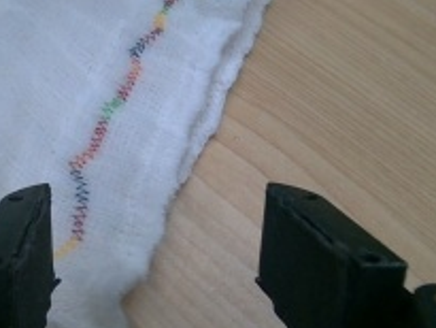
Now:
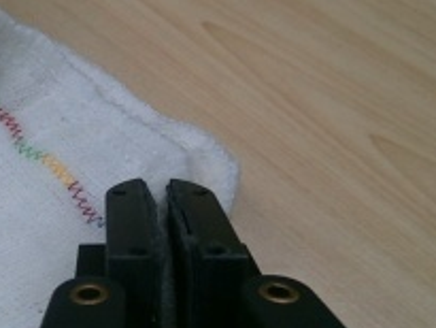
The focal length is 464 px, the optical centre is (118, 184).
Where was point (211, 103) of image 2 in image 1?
out of view
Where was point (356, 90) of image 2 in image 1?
out of view
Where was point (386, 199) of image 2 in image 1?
out of view
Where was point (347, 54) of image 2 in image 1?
out of view
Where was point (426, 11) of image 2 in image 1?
out of view
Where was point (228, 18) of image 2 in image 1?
out of view
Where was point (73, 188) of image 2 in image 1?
out of view
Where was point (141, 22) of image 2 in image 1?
out of view
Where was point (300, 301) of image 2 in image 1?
on the gripper
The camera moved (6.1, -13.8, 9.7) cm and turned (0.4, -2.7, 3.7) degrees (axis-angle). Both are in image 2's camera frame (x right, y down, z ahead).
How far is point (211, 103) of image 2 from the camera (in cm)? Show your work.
Match in image 1: out of view, so can't triangulate
Depth by eye ~ 16.5 cm
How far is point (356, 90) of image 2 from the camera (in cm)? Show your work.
Match in image 1: out of view, so can't triangulate
Depth by eye ~ 16.9 cm
